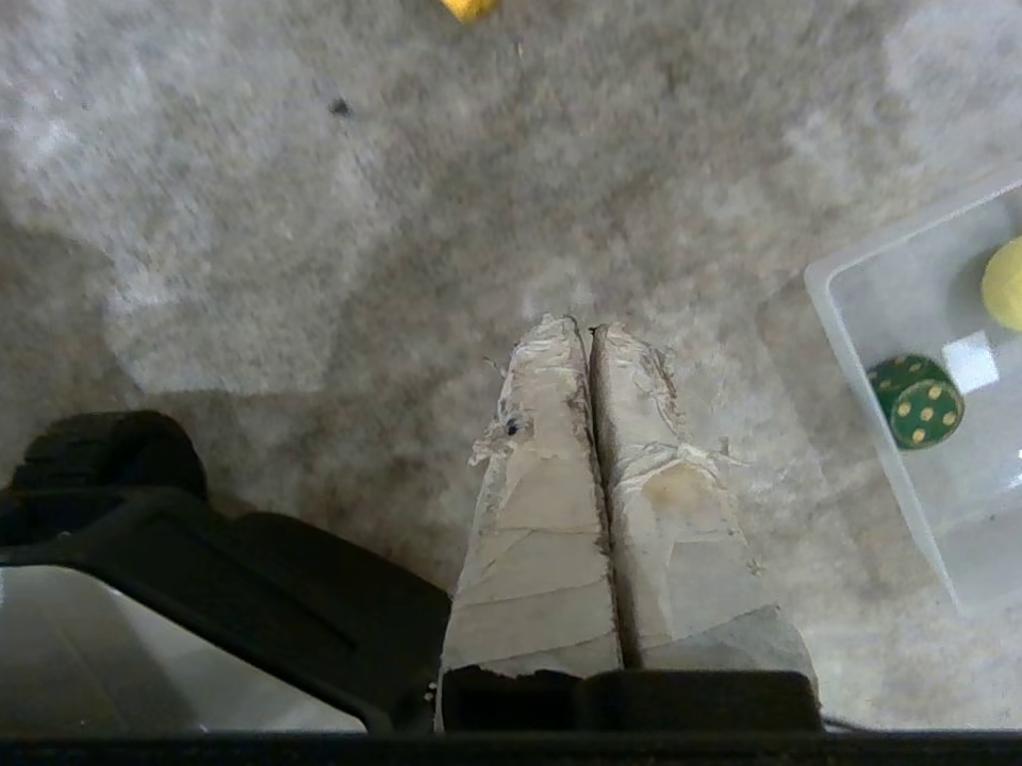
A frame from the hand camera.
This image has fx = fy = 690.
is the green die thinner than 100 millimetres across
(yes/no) yes
